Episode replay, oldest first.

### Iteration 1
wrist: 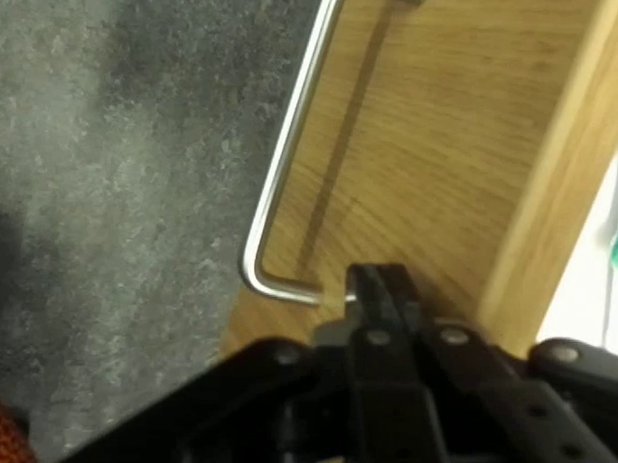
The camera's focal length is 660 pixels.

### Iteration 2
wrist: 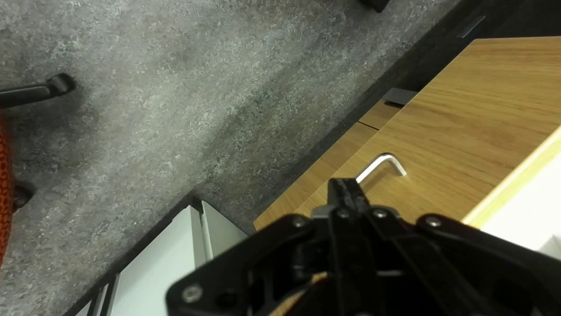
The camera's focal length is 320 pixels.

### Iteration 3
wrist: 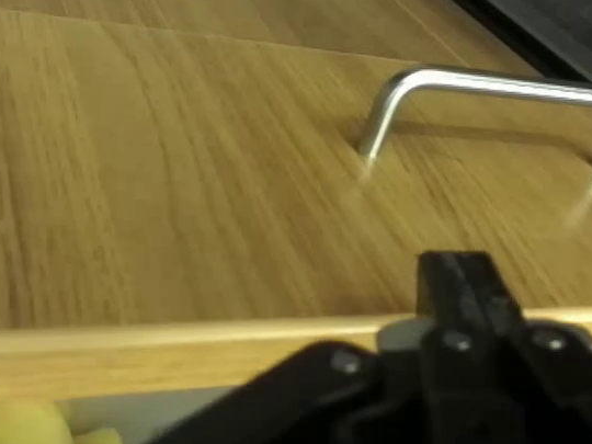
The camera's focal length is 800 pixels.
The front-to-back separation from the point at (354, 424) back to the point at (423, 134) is 0.151 meters.
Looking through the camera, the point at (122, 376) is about 0.165 meters away.
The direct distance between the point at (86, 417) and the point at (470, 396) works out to 0.278 meters.
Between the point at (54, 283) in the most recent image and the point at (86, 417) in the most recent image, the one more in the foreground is the point at (54, 283) in the most recent image.
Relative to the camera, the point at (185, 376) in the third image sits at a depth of 0.172 meters.
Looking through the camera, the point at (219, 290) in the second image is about 0.088 meters away.
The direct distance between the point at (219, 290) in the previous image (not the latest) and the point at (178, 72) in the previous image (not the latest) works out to 0.910 meters.
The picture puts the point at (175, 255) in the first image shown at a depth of 1.003 meters.
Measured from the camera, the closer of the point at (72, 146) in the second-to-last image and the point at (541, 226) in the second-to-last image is the point at (541, 226) in the second-to-last image.
